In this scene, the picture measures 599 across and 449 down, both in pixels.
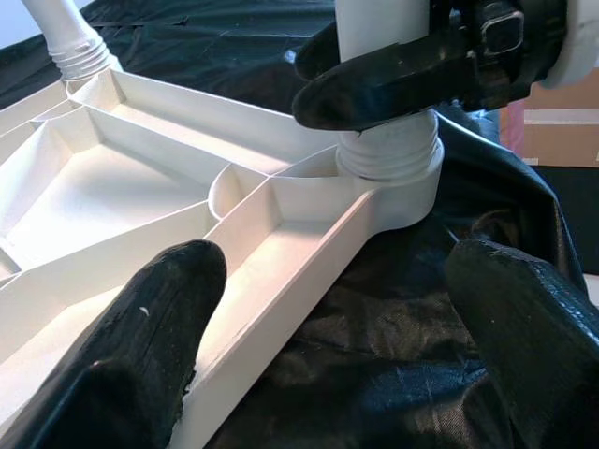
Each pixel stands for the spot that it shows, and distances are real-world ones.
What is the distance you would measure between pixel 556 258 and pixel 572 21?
0.086 m

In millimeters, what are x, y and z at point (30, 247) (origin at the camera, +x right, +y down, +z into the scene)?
(-155, 13, 215)

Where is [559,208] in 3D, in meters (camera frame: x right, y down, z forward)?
(0.109, -0.007, 0.161)

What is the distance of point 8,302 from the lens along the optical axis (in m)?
0.159

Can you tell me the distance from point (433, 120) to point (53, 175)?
256 mm

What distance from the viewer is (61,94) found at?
32.6 cm

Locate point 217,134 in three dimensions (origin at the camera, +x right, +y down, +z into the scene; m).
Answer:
(-0.059, -0.063, 0.264)

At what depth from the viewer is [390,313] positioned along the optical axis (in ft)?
0.508

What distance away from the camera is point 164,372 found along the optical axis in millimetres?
67

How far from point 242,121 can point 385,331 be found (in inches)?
6.20

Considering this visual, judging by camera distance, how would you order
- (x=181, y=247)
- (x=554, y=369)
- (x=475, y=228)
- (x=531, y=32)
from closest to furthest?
(x=554, y=369)
(x=181, y=247)
(x=531, y=32)
(x=475, y=228)

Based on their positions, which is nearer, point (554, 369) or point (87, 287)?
point (554, 369)

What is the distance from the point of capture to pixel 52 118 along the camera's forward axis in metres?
0.275

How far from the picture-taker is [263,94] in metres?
0.298

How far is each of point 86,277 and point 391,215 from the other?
143 mm

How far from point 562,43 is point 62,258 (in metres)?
0.201

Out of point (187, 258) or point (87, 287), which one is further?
point (87, 287)

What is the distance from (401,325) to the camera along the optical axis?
0.152 m

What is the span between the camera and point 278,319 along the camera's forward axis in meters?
0.138

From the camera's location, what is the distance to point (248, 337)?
0.124 m

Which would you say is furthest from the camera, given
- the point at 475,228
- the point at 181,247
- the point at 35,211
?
the point at 35,211

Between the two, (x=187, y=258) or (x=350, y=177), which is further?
(x=350, y=177)

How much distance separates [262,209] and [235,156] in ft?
0.243
